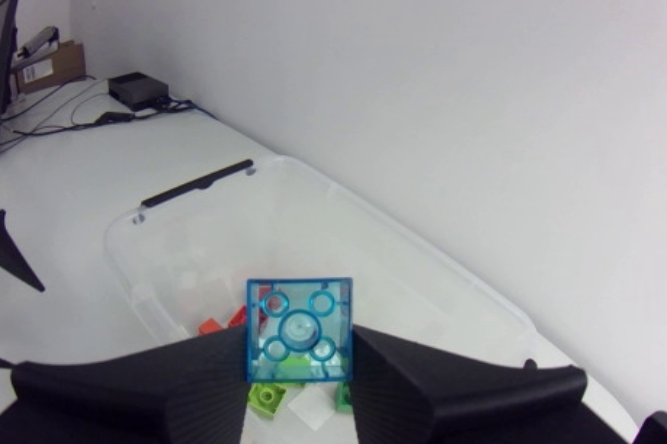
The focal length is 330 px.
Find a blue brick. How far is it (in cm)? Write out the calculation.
Pixel: (300, 333)
Opposite edges: (246, 330), (352, 330)
Size in pixels = 352 - 246 = 106 px
True size ≈ 3.1 cm
Distance = focal length * true size / size in pixels = 330 * 3.1 / 106 = 9.7 cm
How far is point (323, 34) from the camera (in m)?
0.48
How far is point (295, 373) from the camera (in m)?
0.09
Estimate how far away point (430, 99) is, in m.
0.42
